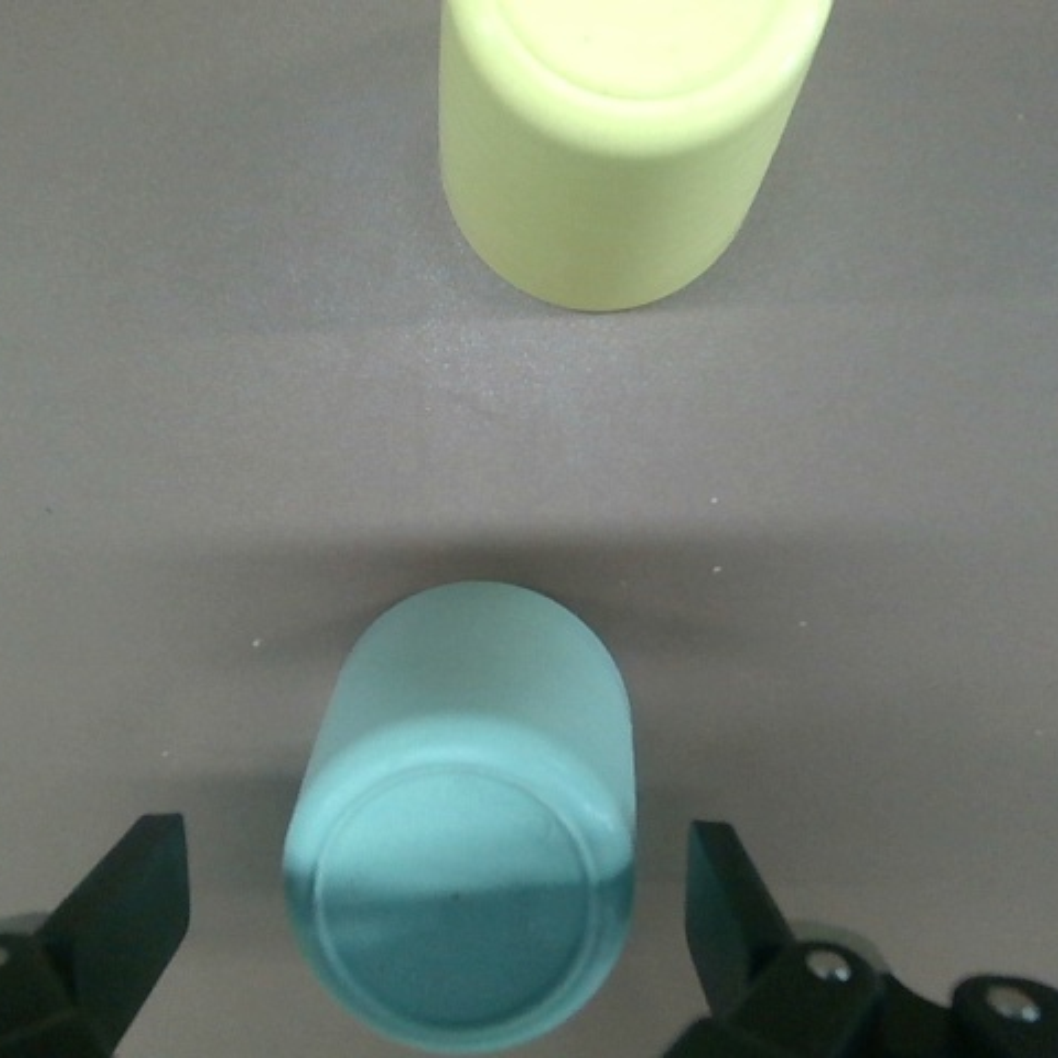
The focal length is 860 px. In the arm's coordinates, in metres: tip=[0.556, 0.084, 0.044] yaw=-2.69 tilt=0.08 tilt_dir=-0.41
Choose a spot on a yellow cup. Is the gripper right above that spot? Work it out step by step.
Yellow cup: at (611, 126)
Going straight down, the gripper lands at: (445, 842)
Error right in the picture ≈ 0.029 m
Error up in the picture ≈ 0.120 m
Picture right, in the arm's axes = (cos(yaw), sin(yaw)) = (cos(-2.69), sin(-2.69)) = (-0.900, -0.436)
Picture up, in the arm's axes = (-sin(yaw), cos(yaw)) = (0.436, -0.900)
Move = error right × picture right + error up × picture up = 0.029 × (-0.900, -0.436) + 0.120 × (0.436, -0.900) = (0.026, -0.121) m
Goal = tip + move = (0.556, 0.084) + (0.026, -0.121) = (0.582, -0.037) m
Length of the move = √(0.026² + (-0.121)²) = 0.124 m
Lined up (within 0.02 m)? 0.124 ≥ 0.02, so no
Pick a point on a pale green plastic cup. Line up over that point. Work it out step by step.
Pale green plastic cup: at (459, 843)
Going straight down, the gripper lands at: (445, 842)
Error right in the picture ≈ 0.006 m
Error up in the picture ≈ 0.015 m
Picture right, in the arm's axes = (cos(yaw), sin(yaw)) = (cos(-2.69), sin(-2.69)) = (-0.900, -0.436)
Picture up, in the arm's axes = (-sin(yaw), cos(yaw)) = (0.436, -0.900)
Move = error right × picture right + error up × picture up = 0.006 × (-0.900, -0.436) + 0.015 × (0.436, -0.900) = (0.001, -0.016) m
Goal = tip + move = (0.556, 0.084) + (0.001, -0.016) = (0.557, 0.068) m
Length of the move = √(0.001² + (-0.016)²) = 0.016 m
Lined up before the move (within 0.02 m)? 0.016 < 0.02, so yes
